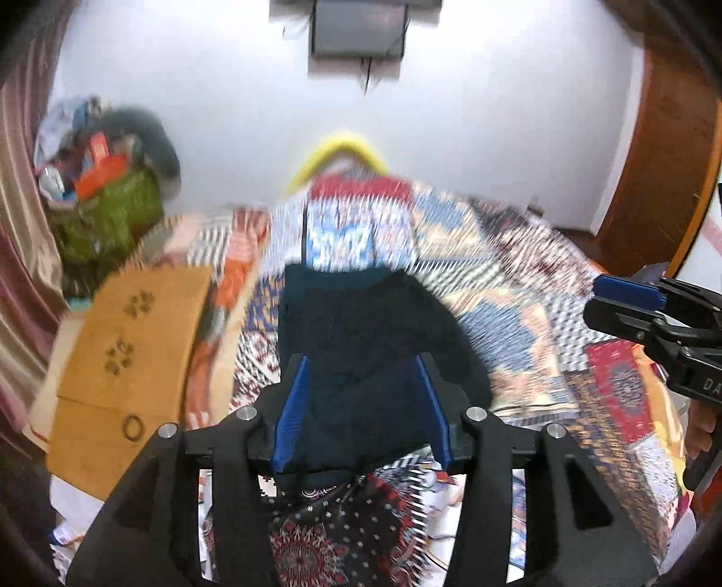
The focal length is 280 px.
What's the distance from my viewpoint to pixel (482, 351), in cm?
around 32.3 cm
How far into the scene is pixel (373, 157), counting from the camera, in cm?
around 127.2 cm
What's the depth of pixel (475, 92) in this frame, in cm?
around 106.3 cm
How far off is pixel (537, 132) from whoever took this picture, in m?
around 1.222 m
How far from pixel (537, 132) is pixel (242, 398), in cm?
around 186.3 cm
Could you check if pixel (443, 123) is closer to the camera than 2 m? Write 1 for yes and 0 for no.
1
